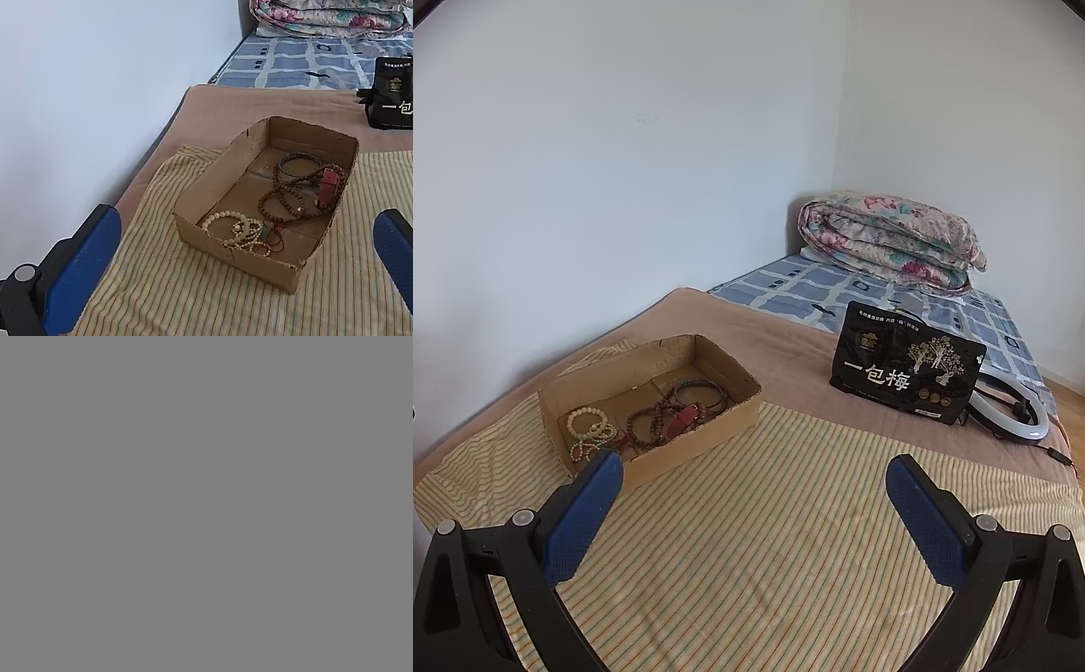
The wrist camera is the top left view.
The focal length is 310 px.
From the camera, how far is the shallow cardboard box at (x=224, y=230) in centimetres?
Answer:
39.9
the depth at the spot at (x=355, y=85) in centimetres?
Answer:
75.1
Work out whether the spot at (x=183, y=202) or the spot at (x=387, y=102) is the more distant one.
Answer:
spot at (x=387, y=102)
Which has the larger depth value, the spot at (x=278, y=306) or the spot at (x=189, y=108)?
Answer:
spot at (x=189, y=108)
